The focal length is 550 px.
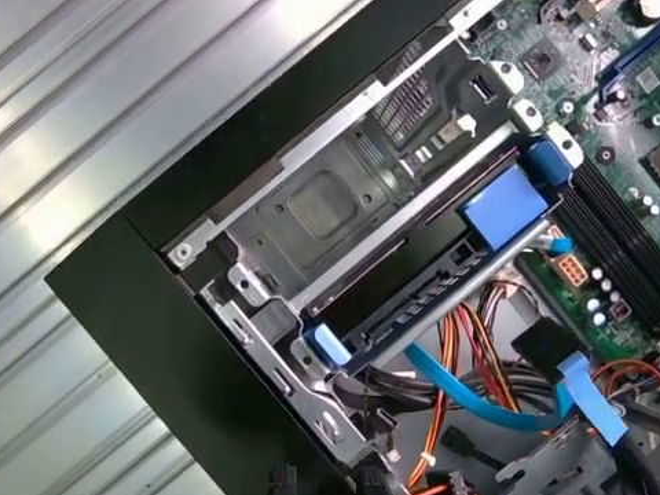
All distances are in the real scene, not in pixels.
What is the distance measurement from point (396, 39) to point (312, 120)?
0.040m

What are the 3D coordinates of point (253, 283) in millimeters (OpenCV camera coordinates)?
(-28, 13, 198)

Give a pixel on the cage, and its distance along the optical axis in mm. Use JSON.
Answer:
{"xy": [327, 206], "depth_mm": 359}

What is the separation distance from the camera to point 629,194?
0.361 m

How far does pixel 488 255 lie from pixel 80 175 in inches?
10.49

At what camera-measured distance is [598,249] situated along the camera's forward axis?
0.353 meters

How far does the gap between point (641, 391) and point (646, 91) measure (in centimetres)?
19.0

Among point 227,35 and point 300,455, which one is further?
point 227,35

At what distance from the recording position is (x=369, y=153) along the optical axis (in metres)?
0.362

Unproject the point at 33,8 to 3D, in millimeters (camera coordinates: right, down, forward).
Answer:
(-193, -156, 349)

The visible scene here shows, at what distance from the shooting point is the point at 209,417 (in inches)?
7.10

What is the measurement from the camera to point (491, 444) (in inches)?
14.11

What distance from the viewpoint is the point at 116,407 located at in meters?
0.345

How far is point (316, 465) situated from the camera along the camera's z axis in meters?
0.183

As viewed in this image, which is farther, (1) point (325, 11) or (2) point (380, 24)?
(1) point (325, 11)

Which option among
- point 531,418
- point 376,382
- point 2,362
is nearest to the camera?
point 531,418

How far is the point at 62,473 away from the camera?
1.114ft

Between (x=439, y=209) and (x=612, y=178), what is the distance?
208 millimetres
